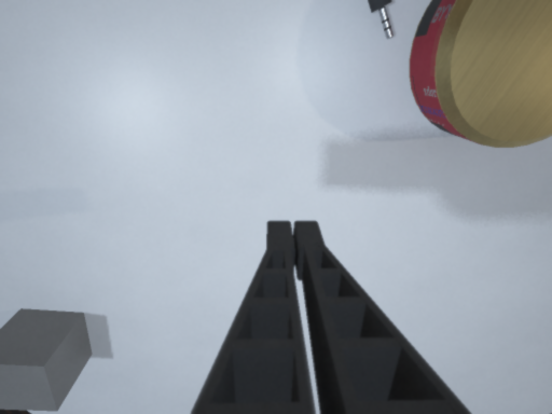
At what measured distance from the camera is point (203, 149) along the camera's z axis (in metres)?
0.17

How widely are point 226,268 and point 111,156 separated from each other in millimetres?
100

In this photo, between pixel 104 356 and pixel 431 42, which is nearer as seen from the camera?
pixel 431 42

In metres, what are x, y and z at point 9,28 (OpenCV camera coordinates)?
(-0.128, -0.086, 0.144)

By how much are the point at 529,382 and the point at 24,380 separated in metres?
0.40

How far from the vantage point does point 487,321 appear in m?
0.24

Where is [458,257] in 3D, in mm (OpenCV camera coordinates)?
(128, 35, 209)

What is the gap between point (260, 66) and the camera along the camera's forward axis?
0.505 feet

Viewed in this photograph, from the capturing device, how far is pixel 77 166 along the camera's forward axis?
0.17 metres

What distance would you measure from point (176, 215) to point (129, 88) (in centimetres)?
7.5

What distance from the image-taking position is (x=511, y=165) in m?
0.18

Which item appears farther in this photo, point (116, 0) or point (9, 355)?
point (9, 355)

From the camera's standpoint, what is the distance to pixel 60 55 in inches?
5.87

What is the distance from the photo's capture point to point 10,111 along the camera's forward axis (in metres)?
0.16

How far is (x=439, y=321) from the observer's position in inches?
9.23

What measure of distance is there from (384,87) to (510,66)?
0.05 metres

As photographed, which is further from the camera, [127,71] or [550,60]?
[127,71]
